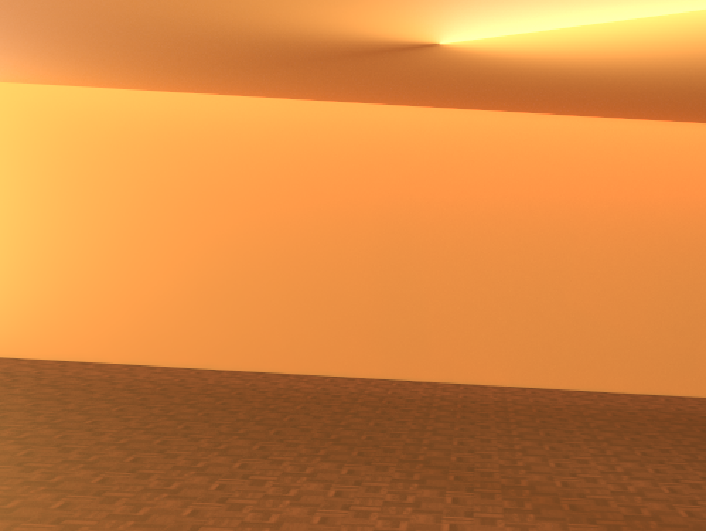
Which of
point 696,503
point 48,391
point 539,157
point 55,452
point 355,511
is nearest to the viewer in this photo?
point 355,511

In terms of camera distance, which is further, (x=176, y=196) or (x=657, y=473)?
(x=176, y=196)

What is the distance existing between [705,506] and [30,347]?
509cm

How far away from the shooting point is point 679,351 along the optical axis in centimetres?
790

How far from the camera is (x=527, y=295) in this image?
315 inches

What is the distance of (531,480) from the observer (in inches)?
192

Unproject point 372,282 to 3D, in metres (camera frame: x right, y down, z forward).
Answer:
(0.13, 0.11, 8.08)

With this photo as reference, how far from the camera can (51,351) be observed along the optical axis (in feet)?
27.2

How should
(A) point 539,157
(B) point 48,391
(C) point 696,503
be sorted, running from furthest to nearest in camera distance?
(A) point 539,157 > (B) point 48,391 > (C) point 696,503

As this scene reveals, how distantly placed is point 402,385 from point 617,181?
1.89 meters

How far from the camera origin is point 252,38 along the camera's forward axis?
17.5 ft

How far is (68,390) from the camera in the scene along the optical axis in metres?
6.92

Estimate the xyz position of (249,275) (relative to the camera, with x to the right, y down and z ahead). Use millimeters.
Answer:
(-655, 65, 8161)

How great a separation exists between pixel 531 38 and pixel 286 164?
3513mm

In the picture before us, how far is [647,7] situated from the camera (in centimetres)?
400

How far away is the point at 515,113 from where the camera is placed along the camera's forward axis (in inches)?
314

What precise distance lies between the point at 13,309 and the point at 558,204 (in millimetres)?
3560

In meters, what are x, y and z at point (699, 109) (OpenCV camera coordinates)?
(1.90, -0.86, 6.75)

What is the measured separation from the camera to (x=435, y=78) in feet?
20.4

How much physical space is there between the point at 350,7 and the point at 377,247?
3743mm

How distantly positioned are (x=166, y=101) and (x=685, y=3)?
486 cm

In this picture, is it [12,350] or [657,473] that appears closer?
[657,473]

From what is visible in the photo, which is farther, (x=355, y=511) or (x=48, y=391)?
(x=48, y=391)
